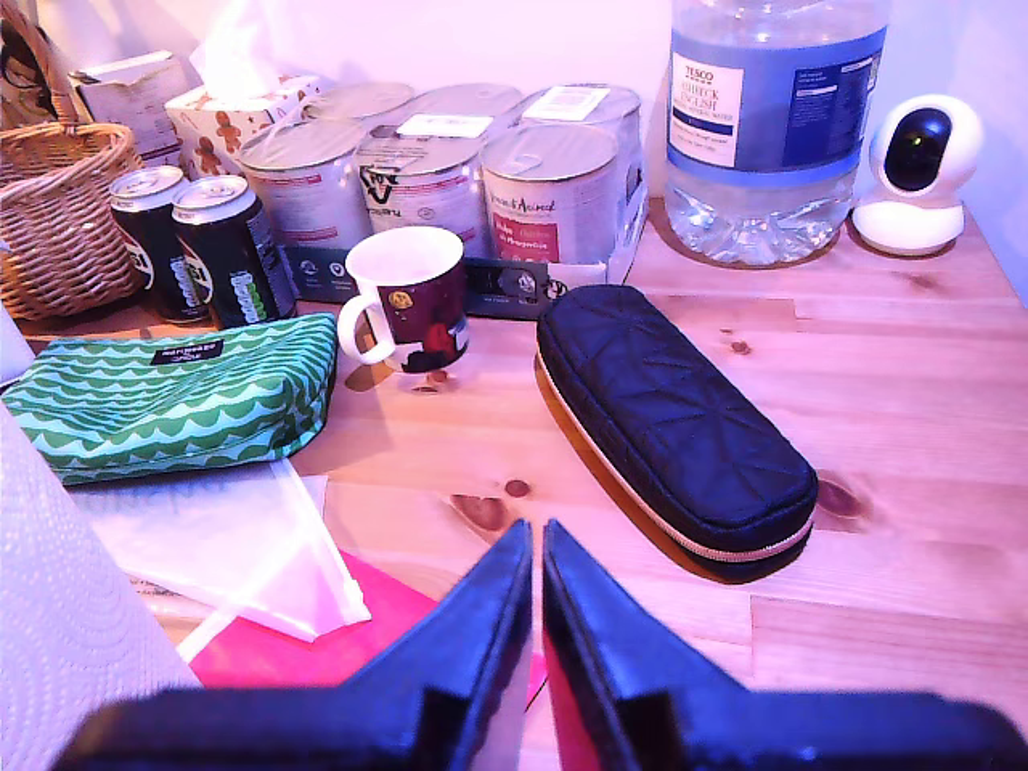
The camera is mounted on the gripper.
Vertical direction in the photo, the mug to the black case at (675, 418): down.
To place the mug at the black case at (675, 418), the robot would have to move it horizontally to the right in the image.
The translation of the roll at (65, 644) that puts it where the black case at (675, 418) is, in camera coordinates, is 8.4 inches to the right, 2.2 inches up and 7.6 inches forward.
